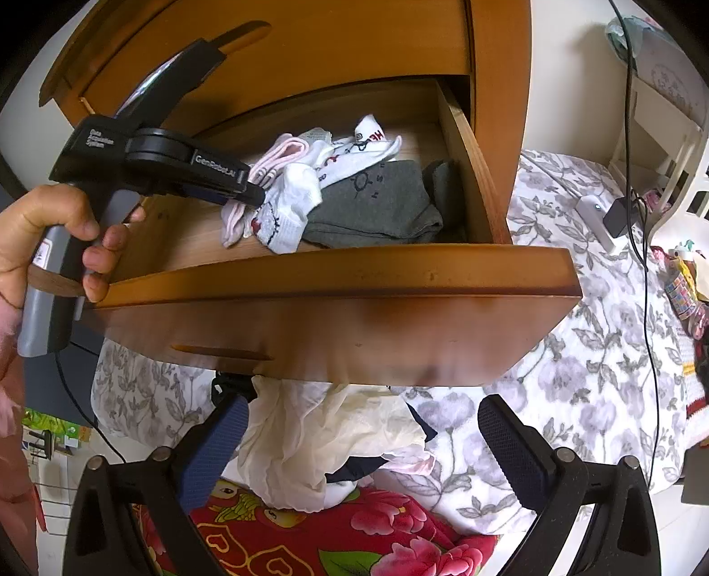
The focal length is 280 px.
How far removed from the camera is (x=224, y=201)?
0.783 feet

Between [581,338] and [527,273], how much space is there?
13.36 inches

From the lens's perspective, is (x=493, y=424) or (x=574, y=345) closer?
(x=493, y=424)

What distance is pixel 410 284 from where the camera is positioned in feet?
0.26

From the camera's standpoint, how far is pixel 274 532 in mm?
147

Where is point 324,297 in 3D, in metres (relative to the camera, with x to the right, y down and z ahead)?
(-0.009, 0.003, 0.086)

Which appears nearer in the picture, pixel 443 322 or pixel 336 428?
pixel 443 322

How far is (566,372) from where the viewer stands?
0.873 feet

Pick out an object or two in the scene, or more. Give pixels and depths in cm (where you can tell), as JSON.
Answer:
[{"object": "cream cloth", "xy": [334, 438], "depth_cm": 19.8}, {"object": "red flowered fabric", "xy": [356, 537], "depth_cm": 15.0}, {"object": "grey floral sheet", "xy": [581, 357], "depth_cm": 26.8}, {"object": "black charger", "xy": [617, 217]}, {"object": "drawer", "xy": [334, 276], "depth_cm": 8.6}]

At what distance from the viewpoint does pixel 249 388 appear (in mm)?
280

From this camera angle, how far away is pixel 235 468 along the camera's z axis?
0.21m

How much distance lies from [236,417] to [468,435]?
10.81 inches

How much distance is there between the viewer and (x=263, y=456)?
0.18m

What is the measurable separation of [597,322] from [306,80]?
45.4 cm

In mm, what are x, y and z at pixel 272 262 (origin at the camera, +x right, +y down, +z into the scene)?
(-29, -9, 95)

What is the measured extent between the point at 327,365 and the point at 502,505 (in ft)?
0.91

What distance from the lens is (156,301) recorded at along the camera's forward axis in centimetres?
10.7

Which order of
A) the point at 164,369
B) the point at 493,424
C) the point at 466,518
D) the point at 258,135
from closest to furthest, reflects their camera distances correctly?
the point at 493,424 < the point at 466,518 < the point at 258,135 < the point at 164,369
